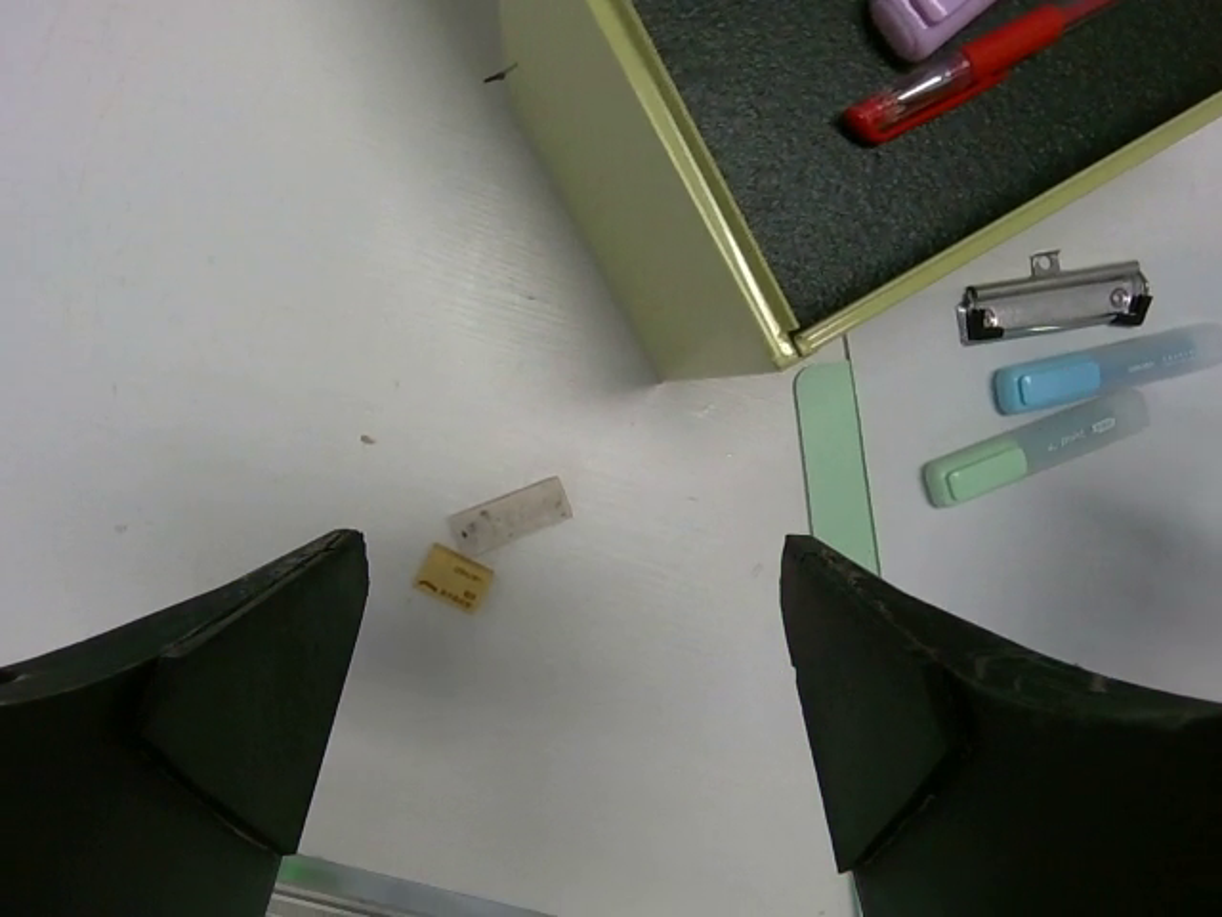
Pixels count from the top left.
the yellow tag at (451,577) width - 31 millimetres
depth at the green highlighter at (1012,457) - 366 millimetres
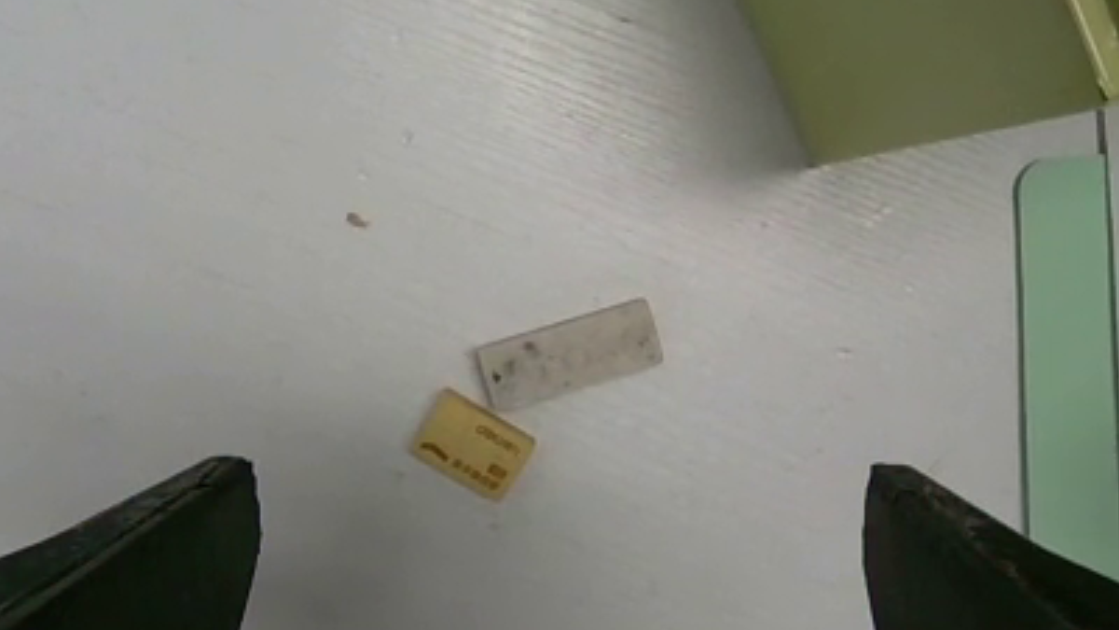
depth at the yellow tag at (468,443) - 334 millimetres
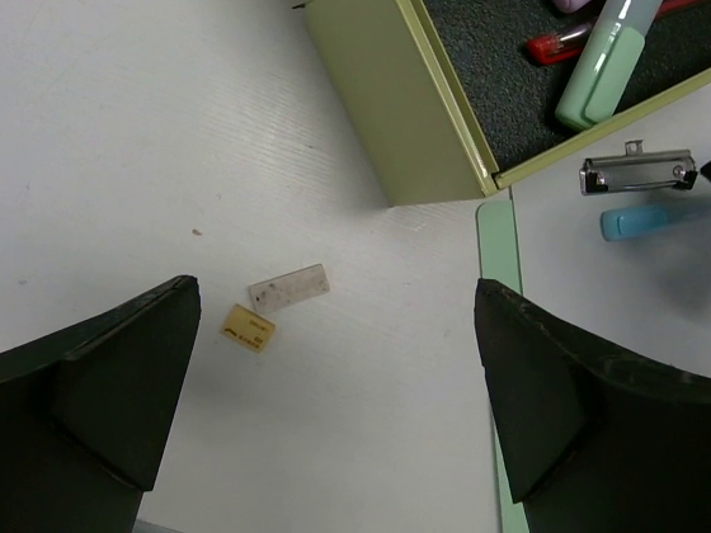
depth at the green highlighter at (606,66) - 210 millimetres
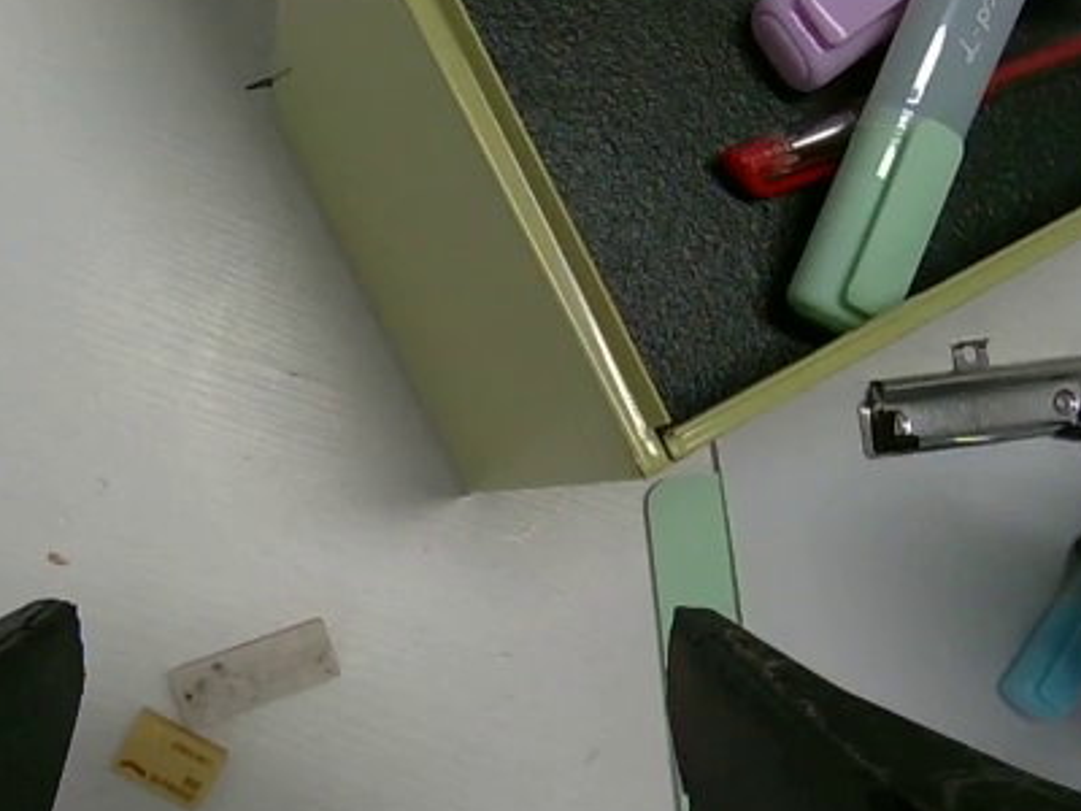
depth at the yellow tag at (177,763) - 350 millimetres
